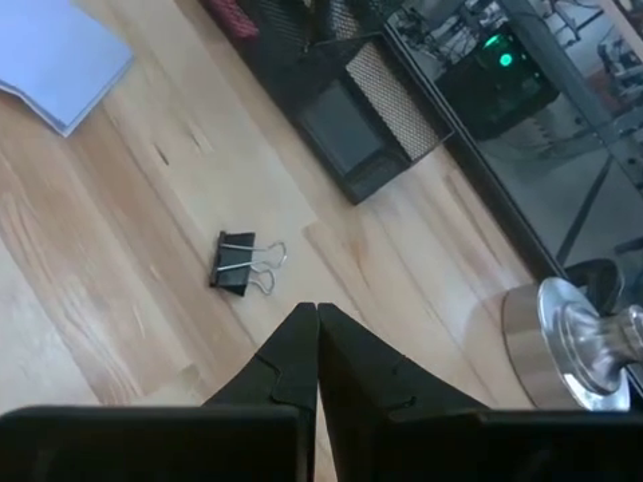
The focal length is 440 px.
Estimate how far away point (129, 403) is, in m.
0.18
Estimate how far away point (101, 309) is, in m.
0.19
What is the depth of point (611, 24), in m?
2.17
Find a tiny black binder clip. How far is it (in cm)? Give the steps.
Pixel: (236, 267)
Opposite edges: (241, 295), (254, 235)
Apparent size = sqrt((254 - 241)^2 + (295 - 235)^2) = 61 px
Real size ≈ 3.4 cm
Depth = focal length * real size / apparent size = 440 * 3.4 / 61 = 24.5 cm
